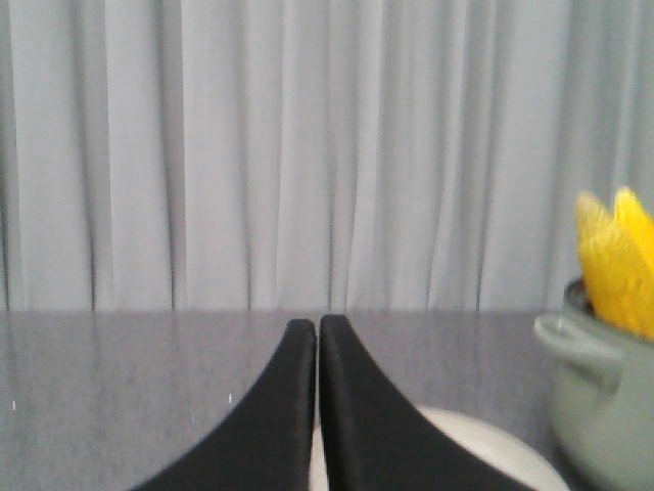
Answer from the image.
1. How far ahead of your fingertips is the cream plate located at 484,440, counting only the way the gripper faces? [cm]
22.4
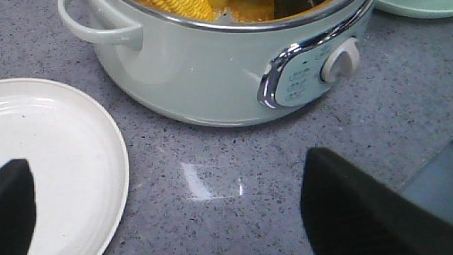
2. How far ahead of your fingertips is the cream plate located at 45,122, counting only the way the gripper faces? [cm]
24.7
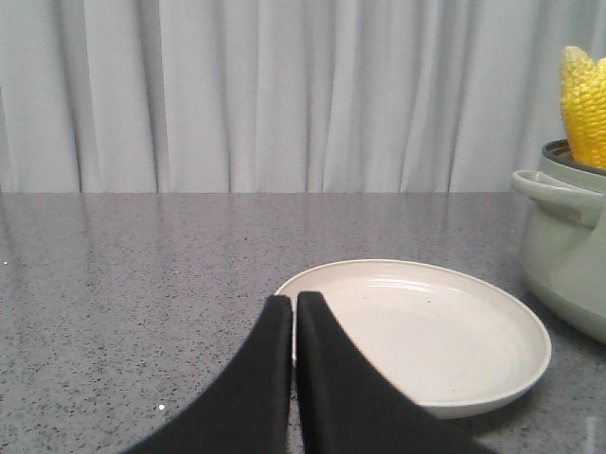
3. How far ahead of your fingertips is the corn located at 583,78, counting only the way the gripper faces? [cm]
25.3
